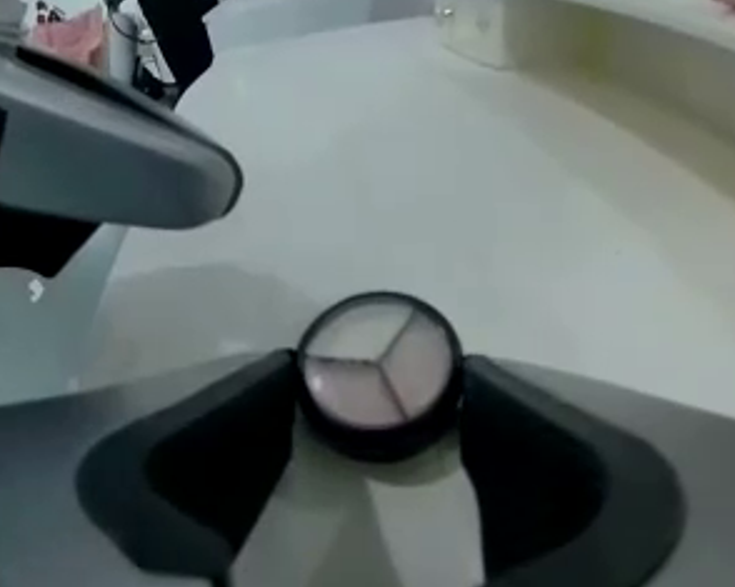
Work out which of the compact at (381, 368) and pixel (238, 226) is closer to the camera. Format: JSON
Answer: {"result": "compact at (381, 368)"}
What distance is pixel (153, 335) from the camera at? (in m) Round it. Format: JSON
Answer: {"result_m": 0.15}
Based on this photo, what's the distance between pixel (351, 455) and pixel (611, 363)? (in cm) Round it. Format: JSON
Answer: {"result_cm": 9}
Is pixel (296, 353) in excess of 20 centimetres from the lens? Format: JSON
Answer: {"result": false}
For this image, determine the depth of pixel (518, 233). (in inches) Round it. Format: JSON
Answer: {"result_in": 6}
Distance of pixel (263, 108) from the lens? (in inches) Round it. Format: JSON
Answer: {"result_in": 12}
